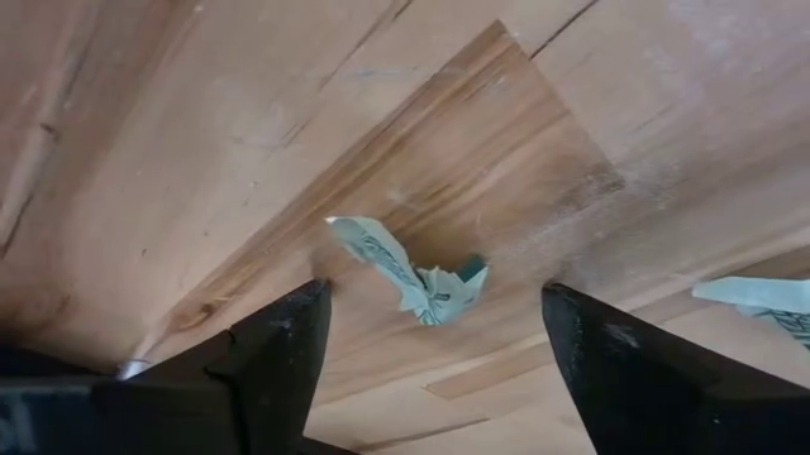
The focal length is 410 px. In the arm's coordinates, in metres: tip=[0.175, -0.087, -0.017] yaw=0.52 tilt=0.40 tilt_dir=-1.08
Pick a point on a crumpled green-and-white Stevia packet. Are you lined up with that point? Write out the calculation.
Crumpled green-and-white Stevia packet: at (411, 271)
Going straight down, the gripper lands at: (445, 302)
Offset right in the image ~ -0.009 m
Offset up in the image ~ 0.014 m
Image right, in the arm's axes = (cos(yaw), sin(yaw)) = (cos(0.52), sin(0.52)) = (0.868, 0.497)
Image up, in the arm's axes = (-sin(yaw), cos(yaw)) = (-0.497, 0.868)
Move = offset right * image right + offset up * image up = -0.009 * (0.868, 0.497) + 0.014 * (-0.497, 0.868) = (-0.015, 0.008) m
Target = tip + move = (0.175, -0.087) + (-0.015, 0.008) = (0.160, -0.079) m
Distance to move = sqrt((-0.015)**2 + 0.008**2) = 0.017 m
Lined up (within 0.02 m)? 0.017 < 0.02, so yes
